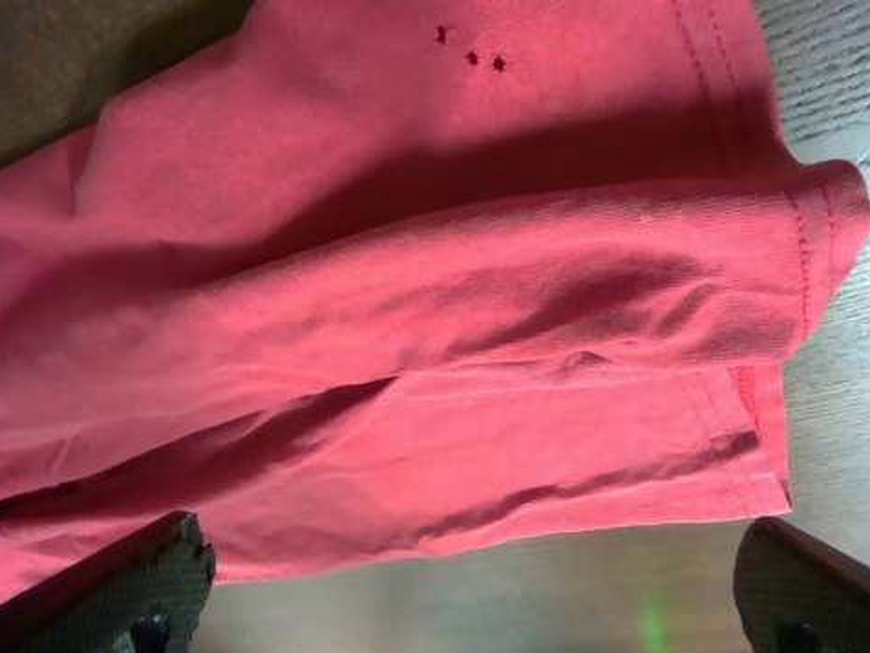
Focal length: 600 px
What lateral correction lines the TCP up with the red fabric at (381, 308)? Report lengths in centimeters.
left 2.5 cm
